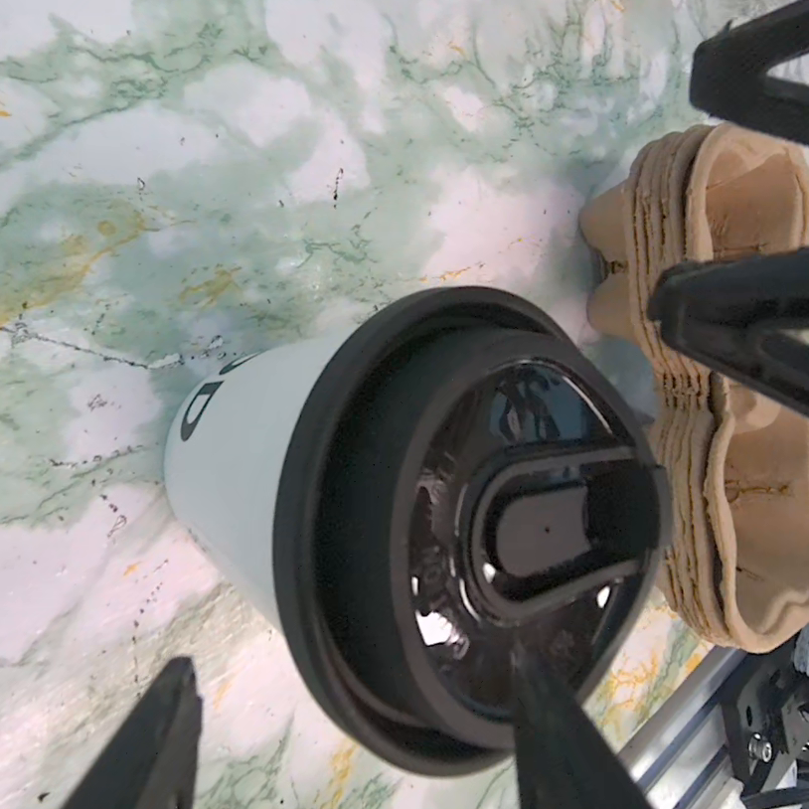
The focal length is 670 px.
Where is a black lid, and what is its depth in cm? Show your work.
Pixel: (474, 497)
Edges: (300, 669), (610, 385)
Apparent size = √((610 - 300)² + (669 - 385)²) = 420 px
Actual size ≈ 8.0 cm
Depth = focal length · actual size / apparent size = 670 · 8.0 / 420 = 12.8 cm
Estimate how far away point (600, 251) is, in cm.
33.2
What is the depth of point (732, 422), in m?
0.278
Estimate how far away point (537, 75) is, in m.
0.324
